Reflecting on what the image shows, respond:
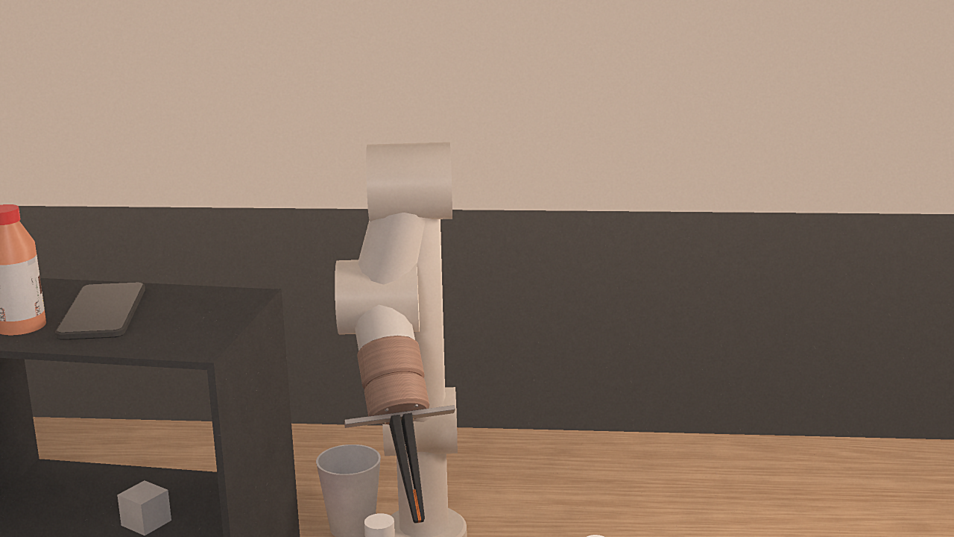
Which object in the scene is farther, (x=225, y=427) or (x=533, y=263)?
(x=533, y=263)

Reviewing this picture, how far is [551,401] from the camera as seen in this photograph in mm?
4062

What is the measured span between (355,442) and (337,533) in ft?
0.96

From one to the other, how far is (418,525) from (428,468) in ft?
0.29

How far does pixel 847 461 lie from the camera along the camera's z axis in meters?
2.01

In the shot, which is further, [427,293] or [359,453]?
[359,453]

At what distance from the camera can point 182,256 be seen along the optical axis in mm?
5471

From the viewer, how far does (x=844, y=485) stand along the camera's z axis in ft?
6.38

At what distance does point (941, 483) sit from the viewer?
1942 millimetres

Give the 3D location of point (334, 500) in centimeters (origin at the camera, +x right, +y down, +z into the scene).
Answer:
(-20.0, 32.5, 179.8)

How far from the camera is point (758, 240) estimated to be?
5.52 m

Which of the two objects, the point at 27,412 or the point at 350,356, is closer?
the point at 27,412

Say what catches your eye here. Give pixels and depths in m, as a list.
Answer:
- block (144, 507): 1.376 m

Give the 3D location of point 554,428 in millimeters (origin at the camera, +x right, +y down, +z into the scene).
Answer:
(236, 485, 3886)

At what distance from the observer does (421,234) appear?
4.995 feet

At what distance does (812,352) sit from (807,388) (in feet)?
1.00

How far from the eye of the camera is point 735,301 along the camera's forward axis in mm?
4849

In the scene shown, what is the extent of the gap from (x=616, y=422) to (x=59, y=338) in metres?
2.78
